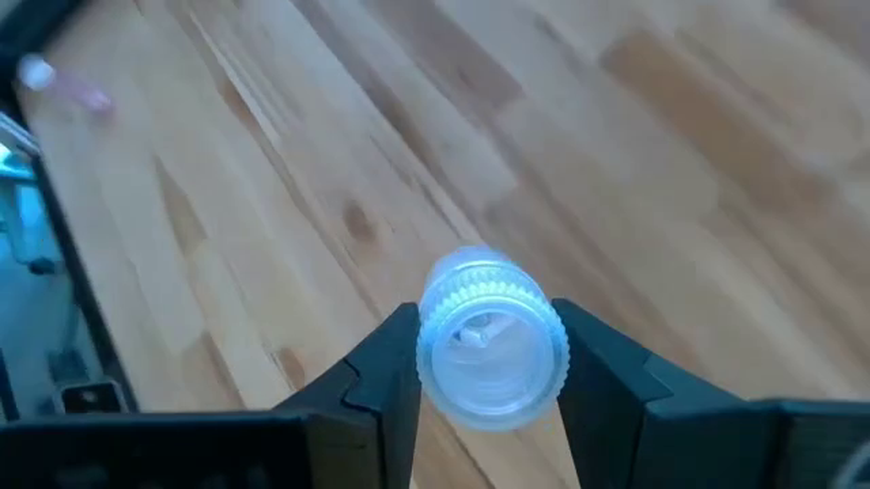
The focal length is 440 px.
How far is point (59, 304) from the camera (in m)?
0.410
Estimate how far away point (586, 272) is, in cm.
27.1
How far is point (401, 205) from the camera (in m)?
0.317
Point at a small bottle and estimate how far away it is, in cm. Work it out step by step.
Pixel: (494, 340)
Opposite edges: (419, 338), (566, 338)
Size in the image = 566 − 419 = 147 px
Actual size ≈ 2.9 cm
Depth = focal length × actual size / size in the image = 440 × 2.9 / 147 = 8.7 cm
